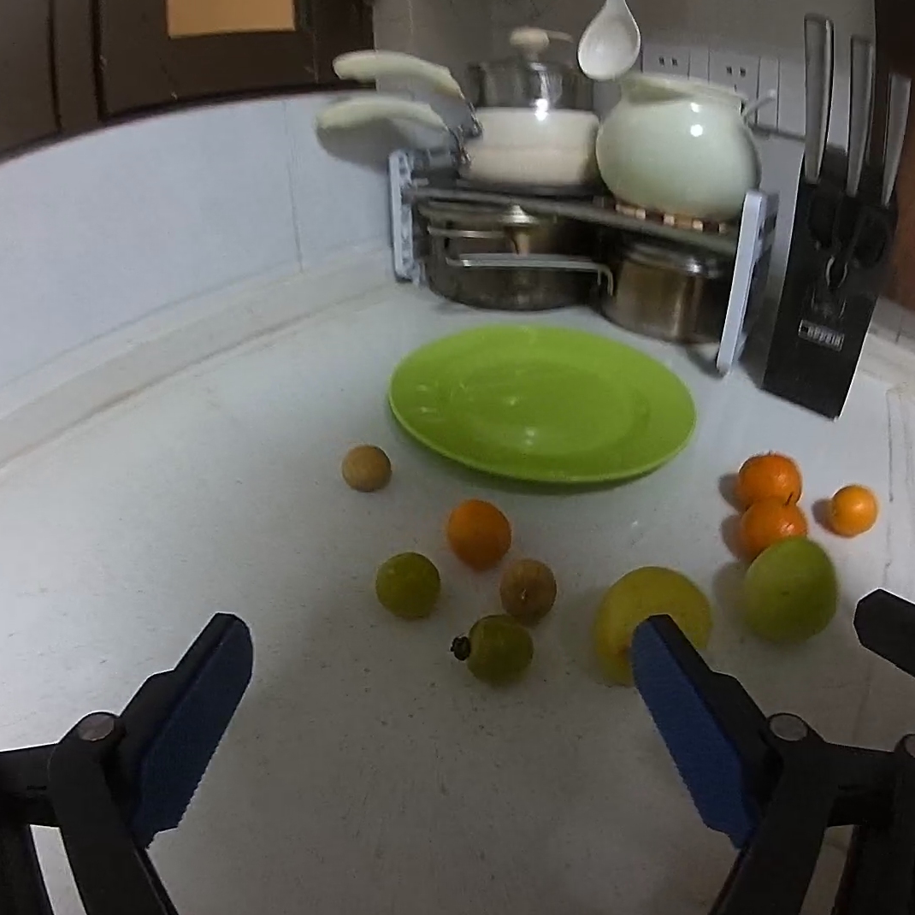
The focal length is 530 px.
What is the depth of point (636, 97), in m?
0.34
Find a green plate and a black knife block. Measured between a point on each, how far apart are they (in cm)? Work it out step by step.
Green plate: pixel (501, 399), depth ≈ 38.7 cm
Black knife block: pixel (843, 237), depth ≈ 28.4 cm
Gap across the image ≈ 29.2 cm
Depth gap = 38.7 - 28.4 = 10.3 cm
Straight-line distance = sqrt(gap across the image^2 + depth gap^2) = sqrt(29.2^2 + 10.3^2) = 31.0 cm
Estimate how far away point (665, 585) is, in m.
0.19
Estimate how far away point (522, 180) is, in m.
0.46
